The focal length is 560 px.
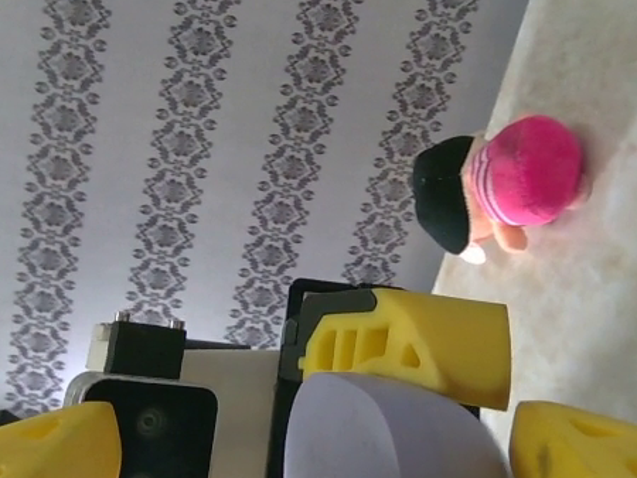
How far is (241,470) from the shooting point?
18.4 centimetres

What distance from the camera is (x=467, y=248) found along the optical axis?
1.760 feet

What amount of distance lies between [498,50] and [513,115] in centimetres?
12.3

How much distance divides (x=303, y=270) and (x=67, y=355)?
0.332 meters

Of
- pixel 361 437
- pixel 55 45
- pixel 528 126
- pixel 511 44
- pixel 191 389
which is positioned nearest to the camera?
pixel 361 437

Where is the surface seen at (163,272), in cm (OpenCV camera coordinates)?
(-19.8, 4.2, 70.9)

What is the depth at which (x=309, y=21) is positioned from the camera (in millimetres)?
627

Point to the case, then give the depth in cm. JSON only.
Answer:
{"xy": [397, 468], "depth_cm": 8.8}

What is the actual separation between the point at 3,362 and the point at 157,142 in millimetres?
364

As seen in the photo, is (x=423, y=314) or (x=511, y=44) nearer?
(x=423, y=314)

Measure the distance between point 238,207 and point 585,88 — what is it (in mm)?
405

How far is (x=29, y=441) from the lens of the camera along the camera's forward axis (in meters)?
0.076

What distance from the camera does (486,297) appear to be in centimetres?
56.7

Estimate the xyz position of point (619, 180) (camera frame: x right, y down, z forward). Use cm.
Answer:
(22.0, -4.3, 40.7)

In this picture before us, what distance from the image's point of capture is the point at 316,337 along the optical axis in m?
0.159

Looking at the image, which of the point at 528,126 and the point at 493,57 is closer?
the point at 528,126

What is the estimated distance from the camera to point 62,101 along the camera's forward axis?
24.52 inches

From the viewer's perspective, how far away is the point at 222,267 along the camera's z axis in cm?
71.6
